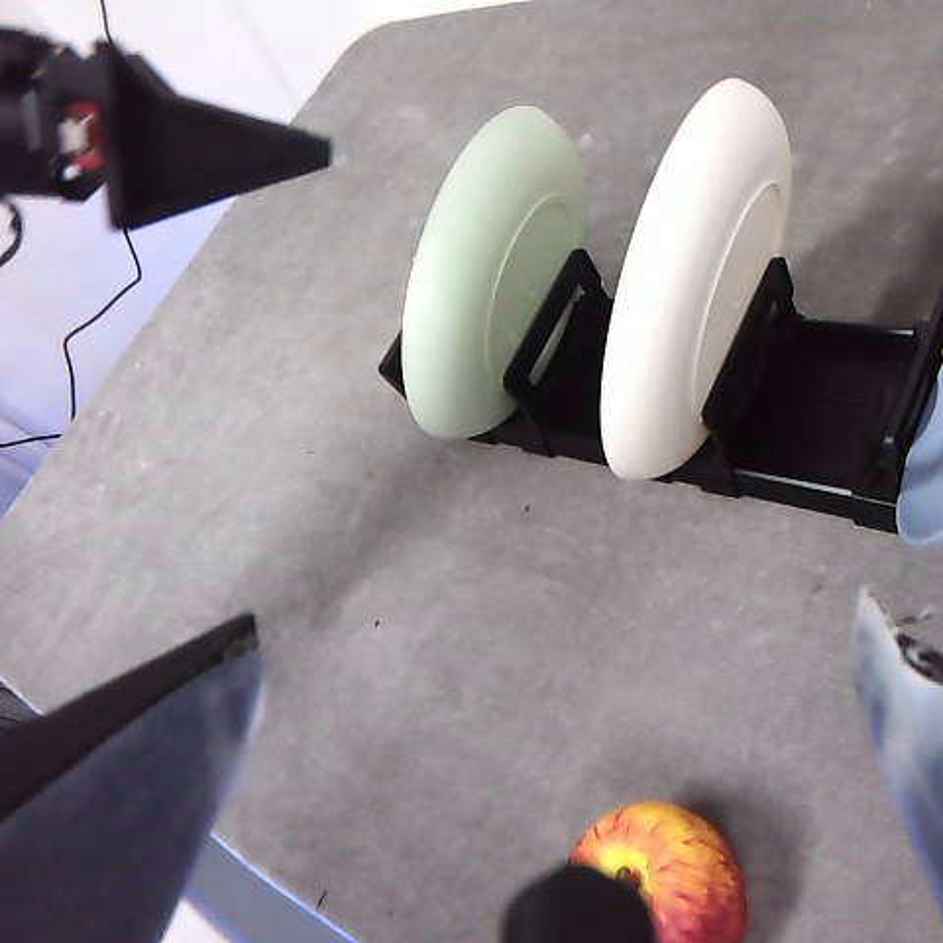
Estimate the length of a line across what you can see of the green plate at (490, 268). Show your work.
Physical size ≈ 18.9 cm
Edge pixels: (424, 432), (549, 116)
Size in the image = √((549 - 424)² + (432 - 116)²) = 340 px
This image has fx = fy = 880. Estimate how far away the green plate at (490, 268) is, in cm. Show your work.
Distance = focal length · physical size / size in the image = 880 · 18.9 / 340 = 48.9 cm
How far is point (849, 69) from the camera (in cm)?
64.1
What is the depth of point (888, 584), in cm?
43.8
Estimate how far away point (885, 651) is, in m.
0.125
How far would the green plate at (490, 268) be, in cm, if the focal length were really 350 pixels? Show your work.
Distance = focal length · physical size / size in the image = 350 · 18.9 / 340 = 19.5 cm
